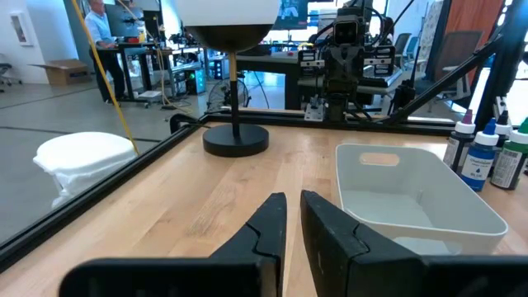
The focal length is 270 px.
Are the gripper fingertips closer than 70 centimetres to the bottle at pixel <481, 153>?
Answer:
yes
